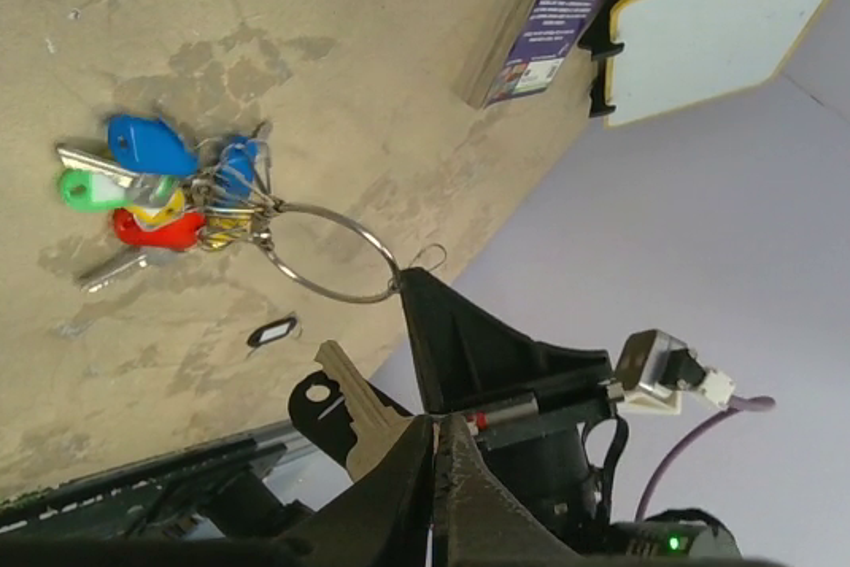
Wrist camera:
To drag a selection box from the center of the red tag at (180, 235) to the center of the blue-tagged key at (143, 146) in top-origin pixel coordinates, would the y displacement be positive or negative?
negative

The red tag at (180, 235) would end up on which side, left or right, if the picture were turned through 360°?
left

